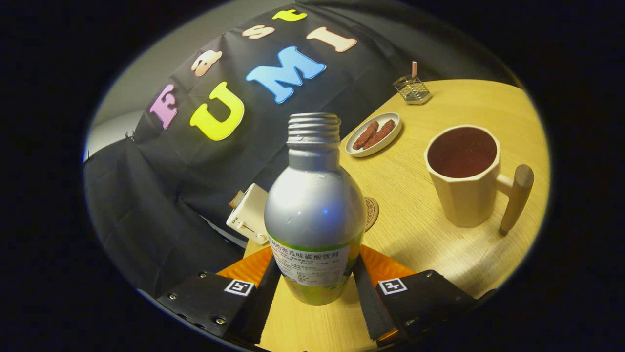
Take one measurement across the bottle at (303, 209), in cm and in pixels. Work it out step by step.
Physical size ≈ 5.7 cm
Opposite edges: (265, 209), (365, 209)
Size in pixels = 365 − 265 = 100 px
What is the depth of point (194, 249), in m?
0.587
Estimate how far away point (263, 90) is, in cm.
60.9
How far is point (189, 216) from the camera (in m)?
0.675
